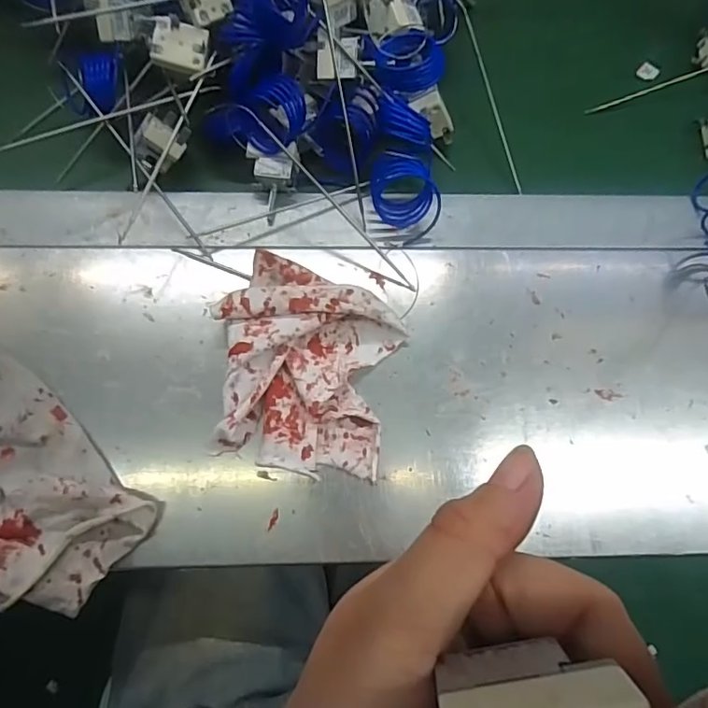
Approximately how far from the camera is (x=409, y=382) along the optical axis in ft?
1.20

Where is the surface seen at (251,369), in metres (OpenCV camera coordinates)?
(-0.067, 0.010, 0.345)

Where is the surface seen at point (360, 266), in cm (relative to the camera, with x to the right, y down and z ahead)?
(0.5, -6.5, 39.3)

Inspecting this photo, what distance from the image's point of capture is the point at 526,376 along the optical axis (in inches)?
14.56

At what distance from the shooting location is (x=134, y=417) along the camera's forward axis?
1.139ft

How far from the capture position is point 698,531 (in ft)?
1.14

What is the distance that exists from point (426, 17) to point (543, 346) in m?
0.30

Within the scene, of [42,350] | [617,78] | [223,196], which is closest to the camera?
[42,350]

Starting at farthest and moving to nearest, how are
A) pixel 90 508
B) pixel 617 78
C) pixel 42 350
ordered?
1. pixel 617 78
2. pixel 42 350
3. pixel 90 508

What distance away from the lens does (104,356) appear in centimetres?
35.8

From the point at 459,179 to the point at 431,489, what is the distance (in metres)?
0.24

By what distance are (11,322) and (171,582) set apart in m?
0.22

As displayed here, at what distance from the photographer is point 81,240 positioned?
39.1 cm

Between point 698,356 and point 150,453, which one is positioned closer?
point 150,453

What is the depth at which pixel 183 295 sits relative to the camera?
0.38 m

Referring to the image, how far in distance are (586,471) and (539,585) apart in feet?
0.82

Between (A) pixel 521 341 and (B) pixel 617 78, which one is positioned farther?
(B) pixel 617 78

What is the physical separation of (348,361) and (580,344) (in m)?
0.17

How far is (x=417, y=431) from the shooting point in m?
0.36

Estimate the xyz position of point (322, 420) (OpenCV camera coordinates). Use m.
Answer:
(-0.021, 0.044, 0.351)

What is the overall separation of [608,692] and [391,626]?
44 millimetres

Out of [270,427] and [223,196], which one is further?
[223,196]

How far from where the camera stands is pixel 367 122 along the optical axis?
0.40m
